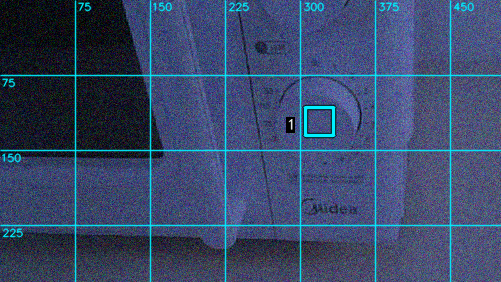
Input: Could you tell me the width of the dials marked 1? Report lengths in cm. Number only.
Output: 4.4
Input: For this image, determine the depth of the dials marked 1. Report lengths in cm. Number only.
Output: 32.7
